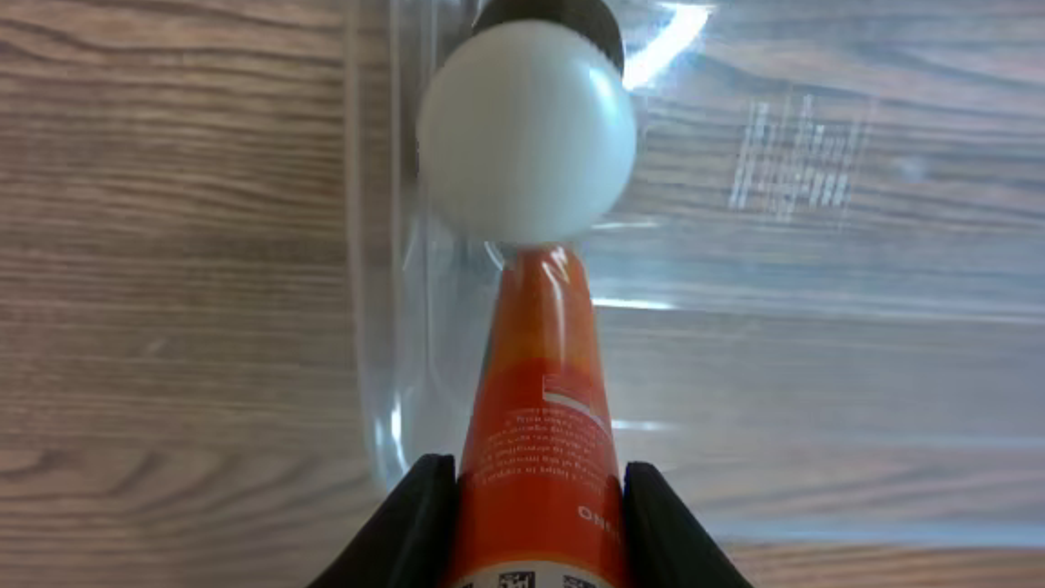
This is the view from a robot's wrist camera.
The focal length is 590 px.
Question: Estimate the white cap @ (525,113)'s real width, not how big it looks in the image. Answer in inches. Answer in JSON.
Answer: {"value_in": 1.1}

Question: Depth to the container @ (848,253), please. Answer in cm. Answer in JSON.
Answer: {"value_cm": 21.0}

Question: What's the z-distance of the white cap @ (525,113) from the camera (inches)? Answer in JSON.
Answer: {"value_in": 2.8}

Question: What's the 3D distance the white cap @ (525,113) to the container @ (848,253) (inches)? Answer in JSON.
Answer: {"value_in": 7.0}

